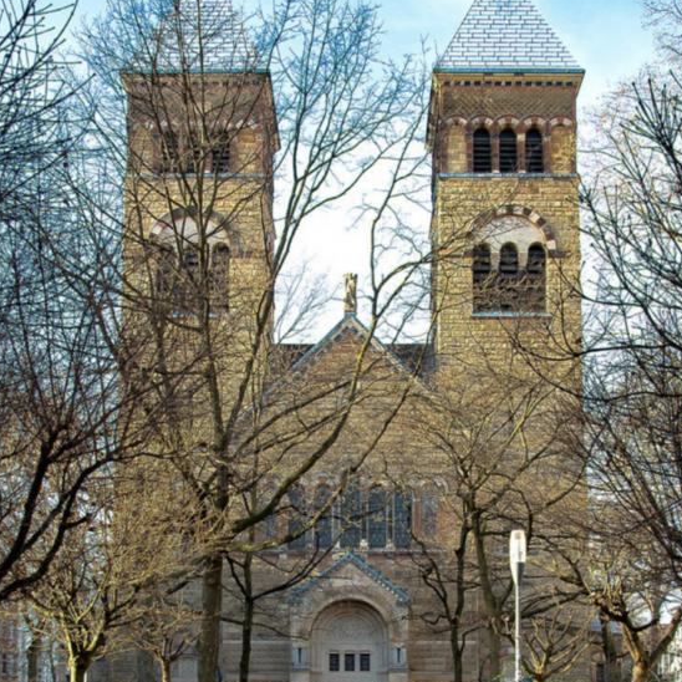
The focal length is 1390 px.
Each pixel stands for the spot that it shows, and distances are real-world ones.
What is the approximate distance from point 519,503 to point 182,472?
482 inches

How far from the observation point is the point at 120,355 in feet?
34.8

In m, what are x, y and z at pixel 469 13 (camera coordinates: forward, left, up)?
(46.38, -4.30, 10.94)

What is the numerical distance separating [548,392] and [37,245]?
1338 cm

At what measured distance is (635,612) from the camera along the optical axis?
29.0 metres

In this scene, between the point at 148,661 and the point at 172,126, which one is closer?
the point at 172,126

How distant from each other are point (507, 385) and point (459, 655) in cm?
747

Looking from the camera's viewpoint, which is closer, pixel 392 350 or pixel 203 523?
pixel 203 523

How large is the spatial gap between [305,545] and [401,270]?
21.8 m

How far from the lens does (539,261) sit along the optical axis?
4167 cm

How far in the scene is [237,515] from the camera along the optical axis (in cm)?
2832

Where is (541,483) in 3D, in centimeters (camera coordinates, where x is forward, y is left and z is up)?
(2838, -411, -292)

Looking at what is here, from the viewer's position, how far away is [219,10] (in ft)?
67.9

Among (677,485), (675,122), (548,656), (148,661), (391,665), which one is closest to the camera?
(675,122)

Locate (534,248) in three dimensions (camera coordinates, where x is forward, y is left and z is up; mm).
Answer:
(42578, -5933, 2842)

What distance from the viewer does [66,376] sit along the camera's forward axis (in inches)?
410

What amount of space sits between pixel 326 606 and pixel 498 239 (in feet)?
39.9

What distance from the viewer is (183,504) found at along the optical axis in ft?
58.2

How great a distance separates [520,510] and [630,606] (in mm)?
3312

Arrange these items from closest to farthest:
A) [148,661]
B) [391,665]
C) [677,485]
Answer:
[677,485] → [148,661] → [391,665]

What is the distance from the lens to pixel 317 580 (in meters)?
38.8

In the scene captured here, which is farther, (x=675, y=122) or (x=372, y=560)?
(x=372, y=560)

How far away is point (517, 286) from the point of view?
75.3 feet
